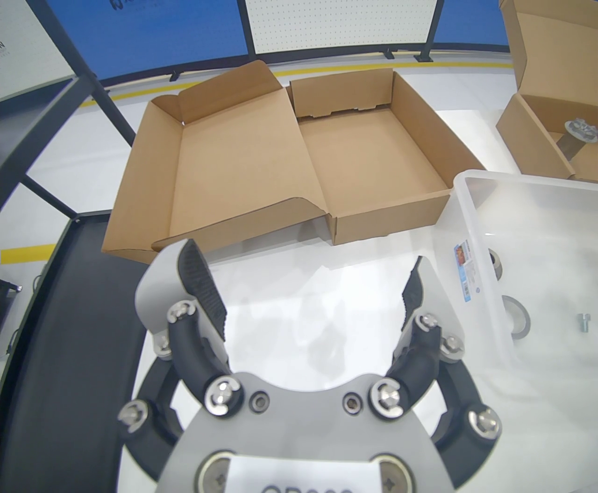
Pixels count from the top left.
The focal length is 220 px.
Query: If I'm looking through this camera, how far away is the point at (333, 106)? A rough figure will do.
Result: 42 centimeters
Query: The point at (160, 184) and the point at (338, 37): which one is nearer to the camera?
Result: the point at (160, 184)
Query: Please tell me the depth of the point at (175, 213) as seen from the camera. A rough figure will do.
Result: 30 centimeters
Query: Relative to the camera, is the point at (389, 246) farther off than the point at (508, 91)? (Y/N)
Result: N
Query: What's the camera depth reading for the point at (208, 177)? A rough figure will do.
Result: 31 centimeters
Query: How far does the point at (389, 246) sit from the point at (175, 213)? A rough figure will do.
Result: 29 centimeters
